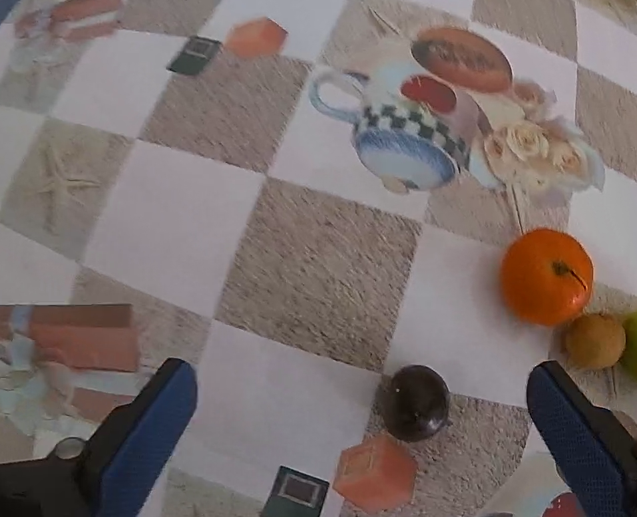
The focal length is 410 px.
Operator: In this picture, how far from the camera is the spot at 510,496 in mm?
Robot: 133 mm
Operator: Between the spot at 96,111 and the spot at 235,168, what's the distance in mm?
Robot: 86 mm
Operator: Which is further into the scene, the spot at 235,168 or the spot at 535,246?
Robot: the spot at 235,168
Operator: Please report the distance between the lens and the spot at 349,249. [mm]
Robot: 158 mm
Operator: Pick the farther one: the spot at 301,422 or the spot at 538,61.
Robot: the spot at 538,61
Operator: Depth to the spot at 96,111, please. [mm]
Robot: 174 mm
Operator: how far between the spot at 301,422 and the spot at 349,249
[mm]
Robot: 69 mm
